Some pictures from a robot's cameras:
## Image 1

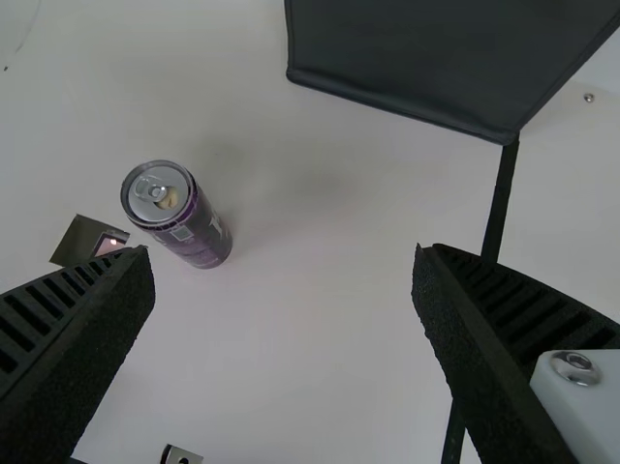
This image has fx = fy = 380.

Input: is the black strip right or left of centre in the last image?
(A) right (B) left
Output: (A)
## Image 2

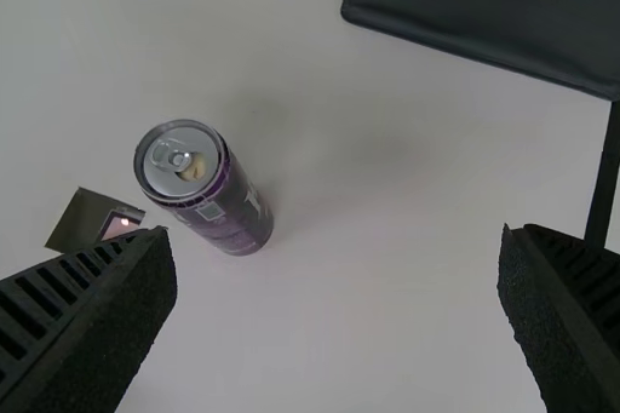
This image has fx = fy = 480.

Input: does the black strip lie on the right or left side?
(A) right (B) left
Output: (A)
